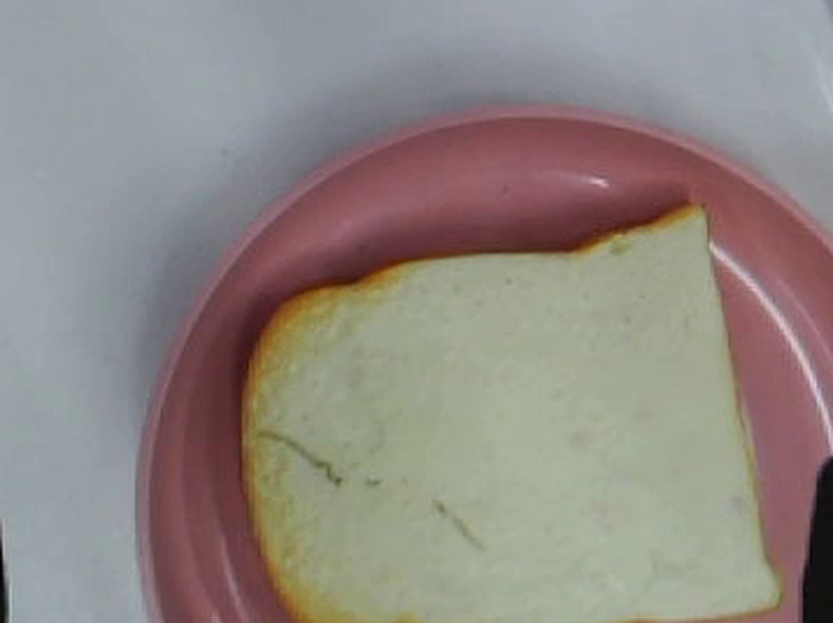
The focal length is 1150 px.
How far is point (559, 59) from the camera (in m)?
0.341
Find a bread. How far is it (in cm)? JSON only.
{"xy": [496, 447], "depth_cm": 29.7}
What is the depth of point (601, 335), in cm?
30.5
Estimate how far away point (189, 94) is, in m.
0.324
